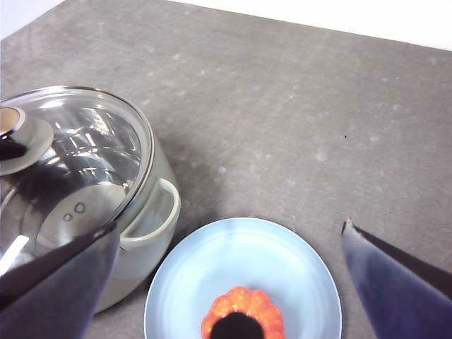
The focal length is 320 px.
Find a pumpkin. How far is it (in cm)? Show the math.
Pixel: (253, 303)
Opposite edges: (208, 312), (280, 312)
Apparent size = 280 − 208 = 72 px
Physical size ≈ 6.7 cm
Depth = focal length × physical size ÷ apparent size = 320 × 6.7 ÷ 72 = 29.8 cm
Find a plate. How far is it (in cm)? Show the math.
Pixel: (253, 253)
Opposite edges: (154, 278), (332, 278)
Apparent size = 332 − 154 = 178 px
Physical size ≈ 19.1 cm
Depth = focal length × physical size ÷ apparent size = 320 × 19.1 ÷ 178 = 34.3 cm
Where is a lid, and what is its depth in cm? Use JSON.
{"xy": [75, 144], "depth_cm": 41.1}
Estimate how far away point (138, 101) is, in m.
0.568
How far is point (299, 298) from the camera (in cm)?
34.7
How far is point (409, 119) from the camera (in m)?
0.493
